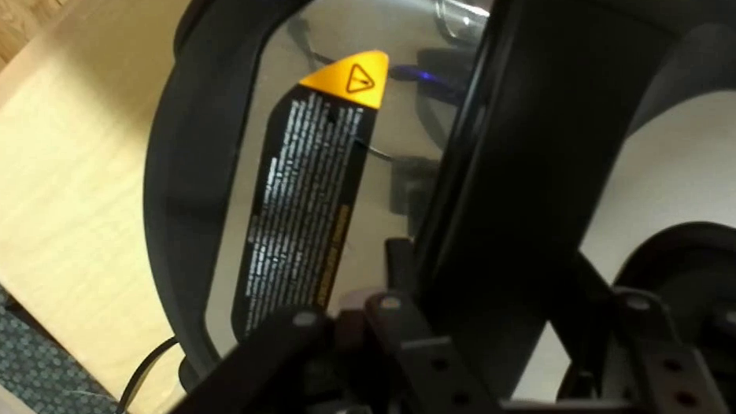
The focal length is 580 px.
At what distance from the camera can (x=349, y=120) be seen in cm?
19.0

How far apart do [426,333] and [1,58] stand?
154.3cm

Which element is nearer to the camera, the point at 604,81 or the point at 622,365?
the point at 622,365

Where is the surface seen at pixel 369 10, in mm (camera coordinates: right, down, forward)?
(1, -61, 180)

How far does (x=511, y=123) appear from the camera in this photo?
144mm

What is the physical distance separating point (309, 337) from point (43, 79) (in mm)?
483

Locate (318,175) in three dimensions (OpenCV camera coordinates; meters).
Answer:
(-0.017, -0.011, 0.197)

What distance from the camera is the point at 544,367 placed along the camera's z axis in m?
0.194

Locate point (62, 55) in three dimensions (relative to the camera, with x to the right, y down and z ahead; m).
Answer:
(-0.252, -0.125, 0.486)

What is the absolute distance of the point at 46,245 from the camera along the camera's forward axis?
1.807 ft

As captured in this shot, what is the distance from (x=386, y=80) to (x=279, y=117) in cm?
3.9

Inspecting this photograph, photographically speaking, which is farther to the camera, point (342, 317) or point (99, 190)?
point (99, 190)

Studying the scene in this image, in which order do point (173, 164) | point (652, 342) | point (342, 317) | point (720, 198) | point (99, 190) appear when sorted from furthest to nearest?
1. point (99, 190)
2. point (173, 164)
3. point (720, 198)
4. point (342, 317)
5. point (652, 342)

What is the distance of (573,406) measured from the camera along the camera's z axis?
3.78 inches

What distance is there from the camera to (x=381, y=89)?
185 mm

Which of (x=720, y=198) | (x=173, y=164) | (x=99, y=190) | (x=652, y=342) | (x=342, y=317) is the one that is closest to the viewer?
(x=652, y=342)

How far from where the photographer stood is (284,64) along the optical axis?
0.625 feet

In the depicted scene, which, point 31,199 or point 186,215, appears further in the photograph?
point 31,199

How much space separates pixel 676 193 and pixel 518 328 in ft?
0.241

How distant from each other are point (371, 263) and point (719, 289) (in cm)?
11.0

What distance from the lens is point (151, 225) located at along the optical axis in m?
0.232

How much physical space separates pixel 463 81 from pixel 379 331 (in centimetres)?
9.5

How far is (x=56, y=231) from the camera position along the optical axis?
1.785 ft
